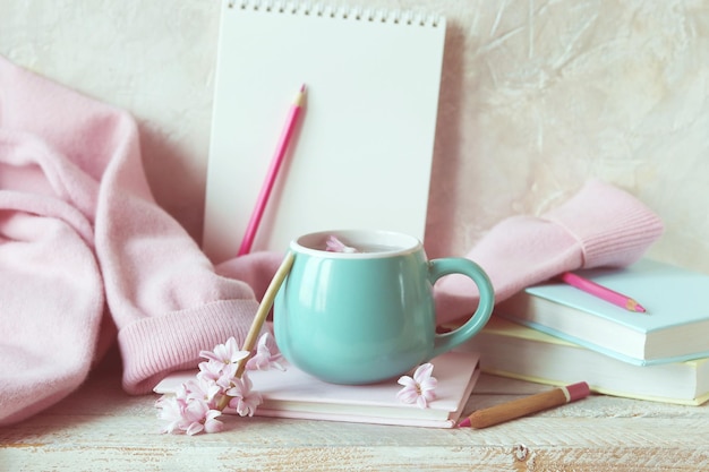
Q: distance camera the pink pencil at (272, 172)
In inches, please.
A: I'd say 34.7in.
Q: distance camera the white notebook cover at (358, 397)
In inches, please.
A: I'd say 28.5in.
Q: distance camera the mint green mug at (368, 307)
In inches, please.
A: I'd say 28.2in.
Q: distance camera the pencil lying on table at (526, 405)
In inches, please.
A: I'd say 29.1in.
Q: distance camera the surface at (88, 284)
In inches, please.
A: I'd say 30.9in.
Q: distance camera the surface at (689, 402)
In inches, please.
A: I'd say 29.9in.
